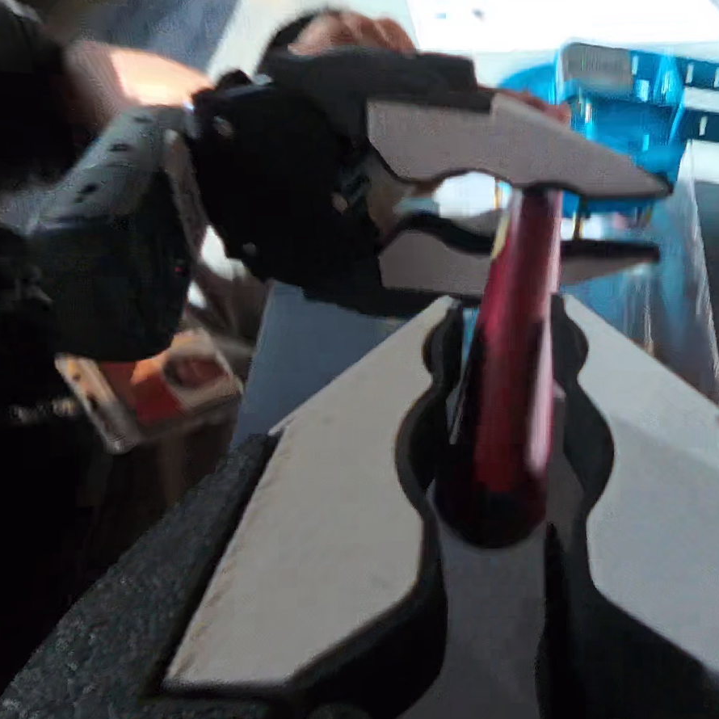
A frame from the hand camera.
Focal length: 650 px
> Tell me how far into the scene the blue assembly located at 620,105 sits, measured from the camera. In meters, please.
In camera coordinates, the blue assembly located at 620,105 has a depth of 0.325 meters.
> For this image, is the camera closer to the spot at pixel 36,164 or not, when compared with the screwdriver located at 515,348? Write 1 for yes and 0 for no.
0
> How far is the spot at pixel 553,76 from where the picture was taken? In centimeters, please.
Looking through the camera, the spot at pixel 553,76 is about 35.7 centimeters away.
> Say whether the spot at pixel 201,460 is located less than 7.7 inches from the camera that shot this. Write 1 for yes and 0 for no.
0
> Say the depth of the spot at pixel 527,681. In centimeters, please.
The spot at pixel 527,681 is at a depth of 24.7 centimeters.
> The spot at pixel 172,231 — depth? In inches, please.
From where the picture was taken, the spot at pixel 172,231 is about 8.4 inches away.
